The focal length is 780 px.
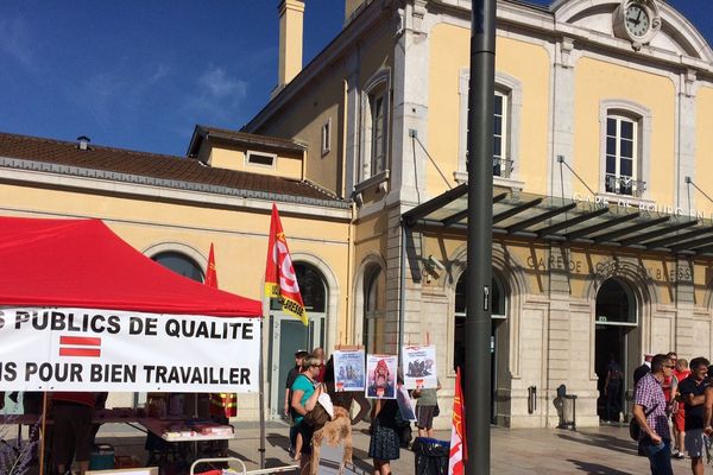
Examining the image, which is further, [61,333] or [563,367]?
[563,367]

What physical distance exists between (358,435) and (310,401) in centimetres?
701

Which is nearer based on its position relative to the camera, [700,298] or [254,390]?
[254,390]

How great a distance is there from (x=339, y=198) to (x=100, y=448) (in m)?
11.2

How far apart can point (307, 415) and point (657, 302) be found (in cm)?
1244

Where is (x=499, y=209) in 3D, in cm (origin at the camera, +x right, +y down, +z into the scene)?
(284, -55, 1544)

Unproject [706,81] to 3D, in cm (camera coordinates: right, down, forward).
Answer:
(873, -390, 1939)

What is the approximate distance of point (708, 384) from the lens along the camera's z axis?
9.03m

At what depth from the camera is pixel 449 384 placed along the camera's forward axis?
15555 mm

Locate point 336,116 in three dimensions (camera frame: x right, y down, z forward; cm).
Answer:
(-49, -299, 1928)

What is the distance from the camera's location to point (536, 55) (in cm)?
1728

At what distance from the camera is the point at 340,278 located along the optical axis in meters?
17.6

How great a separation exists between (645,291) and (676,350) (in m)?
1.58

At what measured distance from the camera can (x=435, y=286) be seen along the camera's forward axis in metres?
15.7

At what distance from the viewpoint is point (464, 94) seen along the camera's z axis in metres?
16.5

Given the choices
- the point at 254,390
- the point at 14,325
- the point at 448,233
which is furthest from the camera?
the point at 448,233

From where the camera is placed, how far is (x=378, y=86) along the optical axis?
1730 cm

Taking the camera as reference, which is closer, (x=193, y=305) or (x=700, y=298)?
(x=193, y=305)

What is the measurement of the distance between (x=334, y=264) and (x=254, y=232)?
198 centimetres

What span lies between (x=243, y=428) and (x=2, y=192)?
6428mm

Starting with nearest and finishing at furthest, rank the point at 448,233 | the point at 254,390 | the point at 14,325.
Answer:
the point at 14,325 → the point at 254,390 → the point at 448,233

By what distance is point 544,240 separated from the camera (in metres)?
16.9

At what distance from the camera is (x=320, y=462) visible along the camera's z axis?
358 inches
